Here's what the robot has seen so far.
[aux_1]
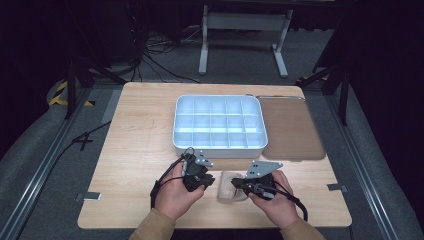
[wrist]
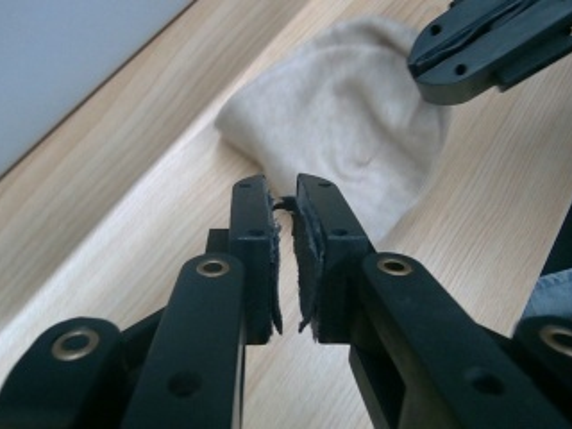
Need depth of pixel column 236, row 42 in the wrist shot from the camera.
It's 7.9 inches away.
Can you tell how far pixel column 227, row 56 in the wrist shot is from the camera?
Looks like 7.7 inches.
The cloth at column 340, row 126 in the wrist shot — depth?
Looks like 7.2 inches.
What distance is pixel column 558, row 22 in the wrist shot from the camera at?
It's roughly 4.0 inches from the lens.
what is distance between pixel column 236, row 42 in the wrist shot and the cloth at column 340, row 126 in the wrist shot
approx 2.8 inches
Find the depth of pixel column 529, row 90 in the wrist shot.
Depth: 9.0 inches.
